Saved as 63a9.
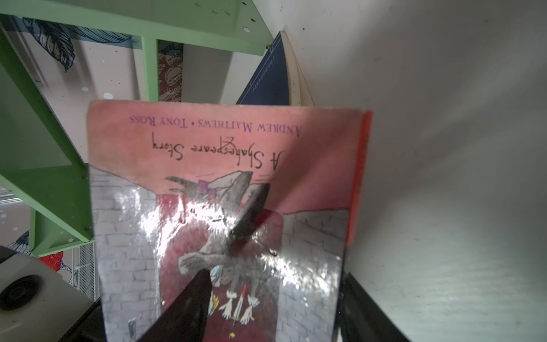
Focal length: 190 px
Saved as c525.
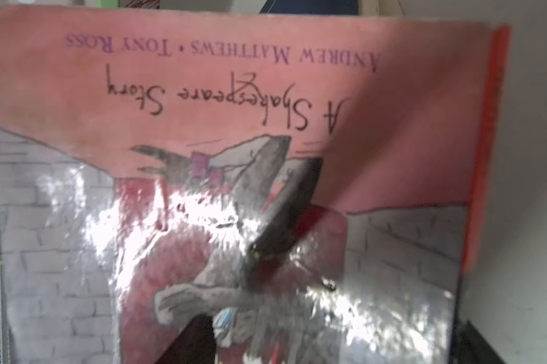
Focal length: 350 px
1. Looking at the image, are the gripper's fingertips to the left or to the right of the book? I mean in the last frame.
right
